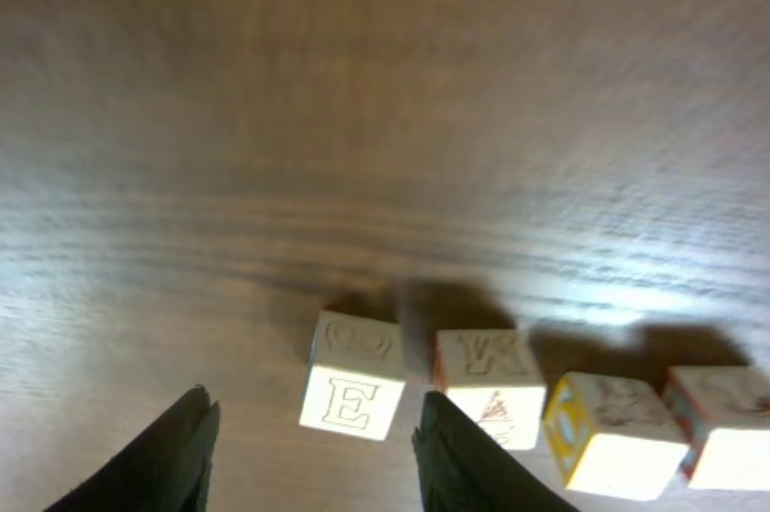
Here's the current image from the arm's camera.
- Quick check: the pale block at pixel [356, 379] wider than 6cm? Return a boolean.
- false
